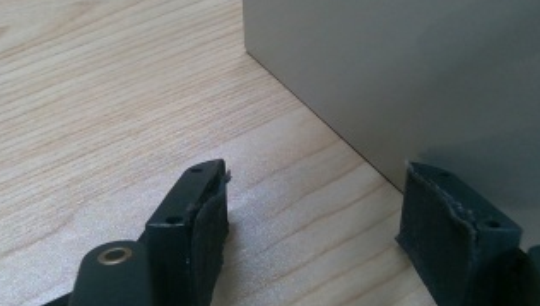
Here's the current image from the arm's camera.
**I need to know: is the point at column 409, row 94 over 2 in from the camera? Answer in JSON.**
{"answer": true}

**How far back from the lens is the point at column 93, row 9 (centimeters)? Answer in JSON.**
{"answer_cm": 16.0}

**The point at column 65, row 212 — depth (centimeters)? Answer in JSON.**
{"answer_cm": 10.9}

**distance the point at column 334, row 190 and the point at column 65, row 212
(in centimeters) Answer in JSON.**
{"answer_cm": 8.1}

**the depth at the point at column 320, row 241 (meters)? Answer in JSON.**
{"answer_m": 0.107}

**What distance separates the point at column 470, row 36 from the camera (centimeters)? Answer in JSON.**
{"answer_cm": 6.8}

